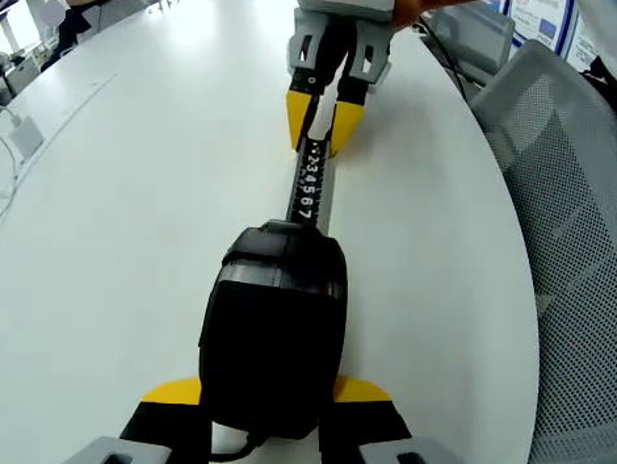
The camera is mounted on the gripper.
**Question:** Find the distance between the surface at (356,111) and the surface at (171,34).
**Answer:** 0.576 metres

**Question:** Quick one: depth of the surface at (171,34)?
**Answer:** 0.472 metres

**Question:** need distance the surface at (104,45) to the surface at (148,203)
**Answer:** 0.806 metres

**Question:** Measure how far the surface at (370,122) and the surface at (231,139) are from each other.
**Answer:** 0.139 metres

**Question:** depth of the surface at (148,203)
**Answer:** 0.199 metres

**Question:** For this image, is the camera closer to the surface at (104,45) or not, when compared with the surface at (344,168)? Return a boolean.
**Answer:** False

